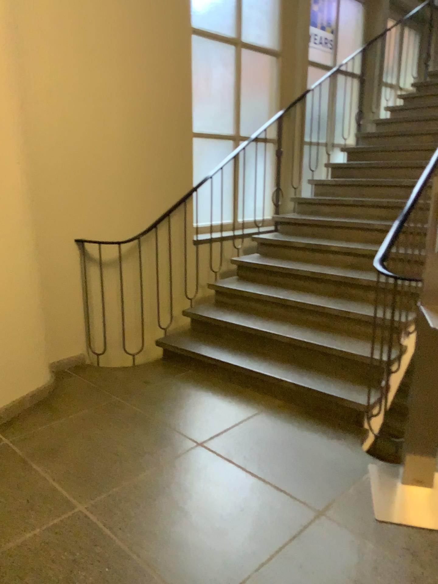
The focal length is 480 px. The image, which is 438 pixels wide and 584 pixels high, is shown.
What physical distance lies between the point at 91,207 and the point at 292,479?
2.22 metres

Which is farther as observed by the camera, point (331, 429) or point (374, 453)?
point (331, 429)

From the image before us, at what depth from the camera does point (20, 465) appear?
7.39ft

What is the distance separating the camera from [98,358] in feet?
11.6

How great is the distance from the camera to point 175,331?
3721mm

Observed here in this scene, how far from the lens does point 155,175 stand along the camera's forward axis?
12.3 ft

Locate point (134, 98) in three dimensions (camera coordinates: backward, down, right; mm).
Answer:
(-3482, -1359, -605)

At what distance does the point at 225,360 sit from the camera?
319cm

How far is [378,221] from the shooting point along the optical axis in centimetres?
422

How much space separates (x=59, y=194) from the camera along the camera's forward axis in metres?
3.17

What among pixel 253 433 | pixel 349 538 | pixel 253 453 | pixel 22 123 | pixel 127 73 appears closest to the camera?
pixel 349 538

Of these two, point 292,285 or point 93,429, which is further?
point 292,285

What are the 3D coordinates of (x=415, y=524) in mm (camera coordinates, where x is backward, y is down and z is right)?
(-1901, 946, 780)

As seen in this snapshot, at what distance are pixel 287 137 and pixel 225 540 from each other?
12.6 feet

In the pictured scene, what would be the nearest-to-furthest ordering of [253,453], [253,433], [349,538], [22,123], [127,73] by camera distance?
[349,538], [253,453], [253,433], [22,123], [127,73]

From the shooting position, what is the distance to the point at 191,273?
405 cm

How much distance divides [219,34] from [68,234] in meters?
2.36

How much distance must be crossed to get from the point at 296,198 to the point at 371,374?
235 centimetres

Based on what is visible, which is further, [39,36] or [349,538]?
[39,36]

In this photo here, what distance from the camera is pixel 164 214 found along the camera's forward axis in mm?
3686

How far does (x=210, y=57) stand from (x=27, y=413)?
10.6ft

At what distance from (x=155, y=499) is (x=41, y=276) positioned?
66.2 inches

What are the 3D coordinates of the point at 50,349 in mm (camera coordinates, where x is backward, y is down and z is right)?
(-3242, 428, -1133)
